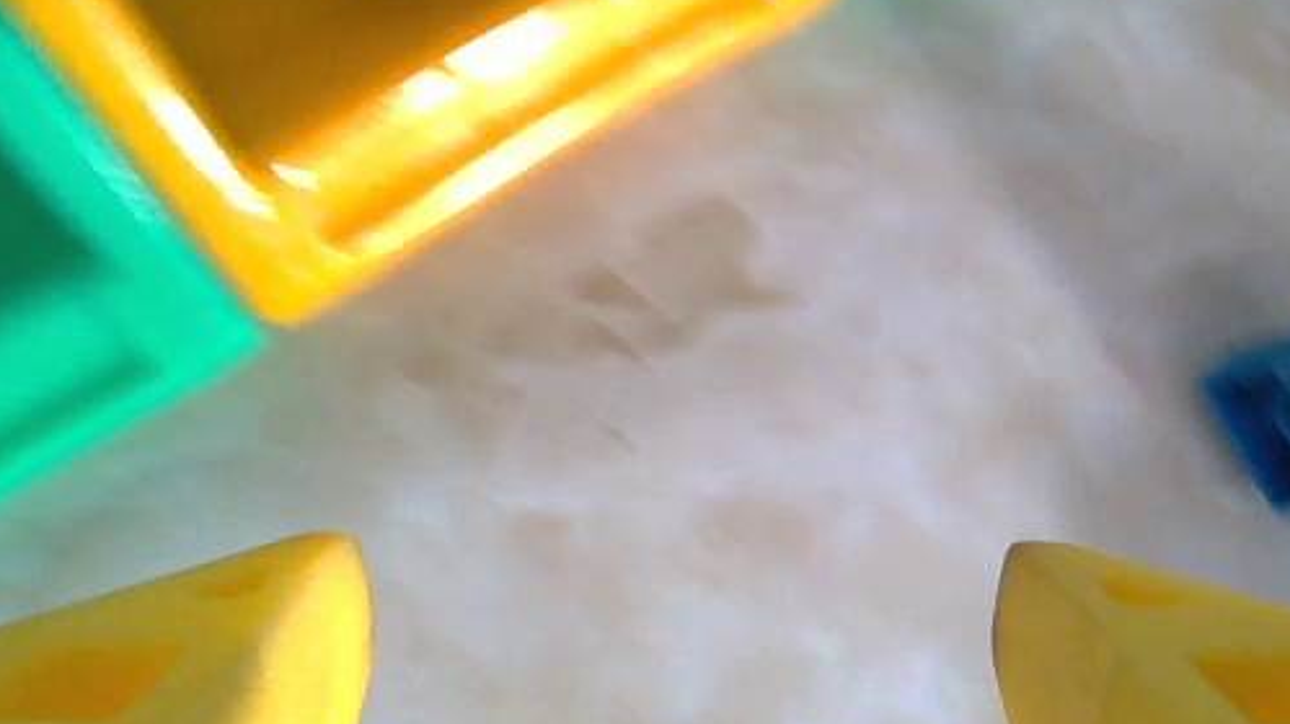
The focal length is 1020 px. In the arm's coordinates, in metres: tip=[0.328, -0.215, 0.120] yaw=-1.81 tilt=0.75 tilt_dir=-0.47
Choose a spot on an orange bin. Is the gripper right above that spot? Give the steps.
Orange bin: pixel (616, 19)
Going straight down, the gripper lands at: (566, 547)
Gap right in the image ≈ 0.000 m
Gap up in the image ≈ 0.088 m
Image right, in the arm's axes = (cos(yaw), sin(yaw)) = (cos(-1.81), sin(-1.81)) = (-0.237, -0.972)
Image up, in the arm's axes = (-sin(yaw), cos(yaw)) = (0.972, -0.237)
Move = gap right × image right + gap up × image up = 0.000 × (-0.237, -0.972) + 0.088 × (0.972, -0.237) = (0.086, -0.021) m
Goal = tip + move = (0.328, -0.215) + (0.086, -0.021) = (0.414, -0.236) m
Length of the move = √(0.086² + (-0.021)²) = 0.089 m
Lined up (within 0.02 m)? 0.089 ≥ 0.02, so no
